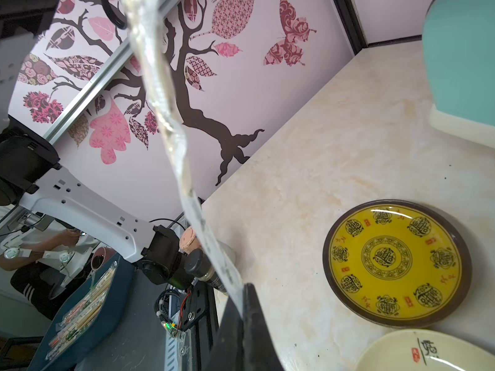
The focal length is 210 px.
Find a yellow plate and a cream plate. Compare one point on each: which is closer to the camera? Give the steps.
Yellow plate: pixel (398, 265), depth: about 25.1 cm
Cream plate: pixel (409, 349), depth: about 20.0 cm
Comparison: 20.0 < 25.1
Closer: cream plate
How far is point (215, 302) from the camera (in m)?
0.41
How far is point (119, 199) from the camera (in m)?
0.70
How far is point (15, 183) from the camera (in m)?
0.28
